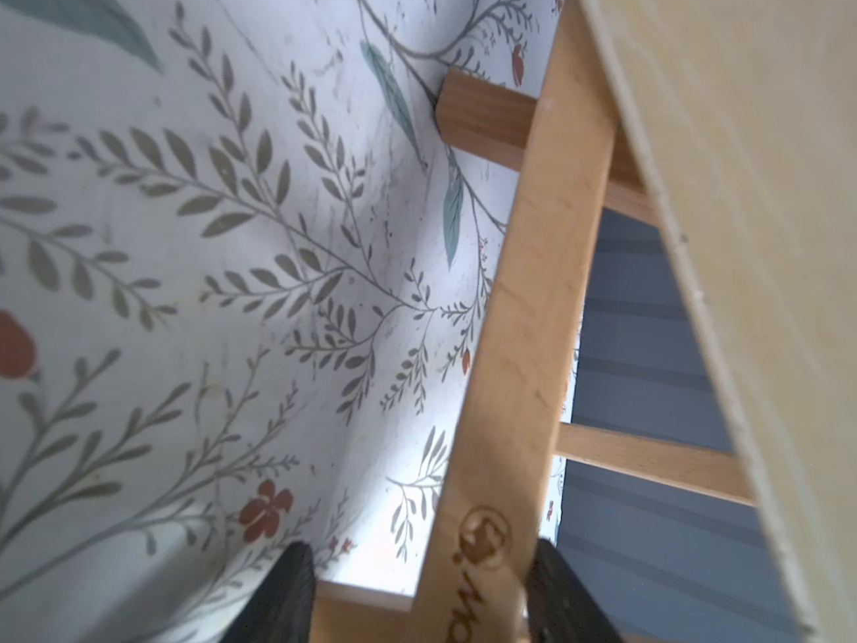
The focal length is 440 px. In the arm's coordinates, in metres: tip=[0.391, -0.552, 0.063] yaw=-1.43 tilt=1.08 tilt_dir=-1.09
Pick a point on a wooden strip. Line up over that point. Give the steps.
Wooden strip: at (462, 628)
Going straight down, the gripper lands at: (415, 561)
Offset right in the image ≈ -0.007 m, ignoring height (the point only appears right of the landing spot because of the viewpoint)
Offset up in the image ≈ -0.003 m
Image right, in the arm's axes = (cos(yaw), sin(yaw)) = (cos(-1.43), sin(-1.43)) = (0.140, -0.990)
Image up, in the arm's axes = (-sin(yaw), cos(yaw)) = (0.990, 0.140)
Move = offset right * image right + offset up * image up = -0.007 * (0.140, -0.990) + (-0.003) * (0.990, 0.140) = (-0.004, 0.007) m
New position = tip + move = (0.391, -0.552) + (-0.004, 0.007) = (0.387, -0.545) m
Length of the move = sqrt((-0.004)^2 + 0.007^2) = 0.008 m
Lined up to begin with (within 0.02 m)? 0.008 < 0.02, so yes
